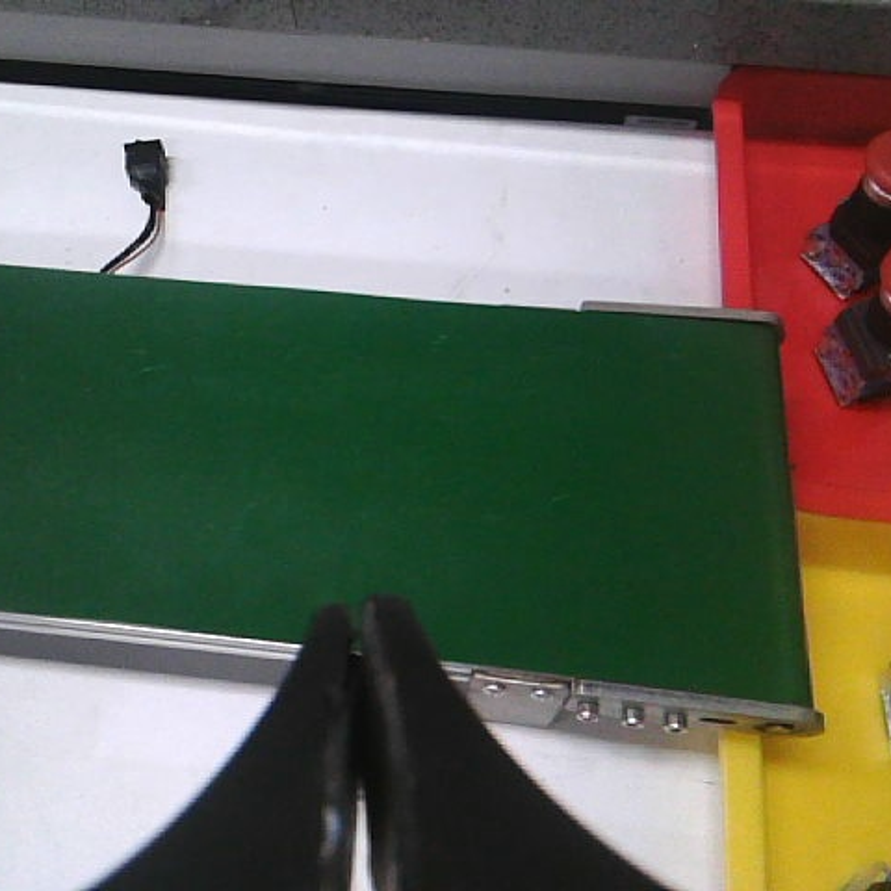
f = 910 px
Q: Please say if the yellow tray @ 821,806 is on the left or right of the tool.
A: Right.
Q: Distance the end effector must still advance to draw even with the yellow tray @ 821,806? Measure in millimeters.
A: About 172 mm.
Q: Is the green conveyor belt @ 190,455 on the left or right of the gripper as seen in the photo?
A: Left.
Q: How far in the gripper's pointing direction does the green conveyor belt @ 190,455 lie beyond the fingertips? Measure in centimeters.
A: About 22.5 cm.
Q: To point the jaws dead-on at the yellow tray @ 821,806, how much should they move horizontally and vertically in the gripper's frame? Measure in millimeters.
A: 167 mm to the right; 180 mm down.
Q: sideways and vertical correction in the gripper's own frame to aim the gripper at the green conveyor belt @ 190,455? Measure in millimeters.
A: 68 mm to the left; 63 mm down.
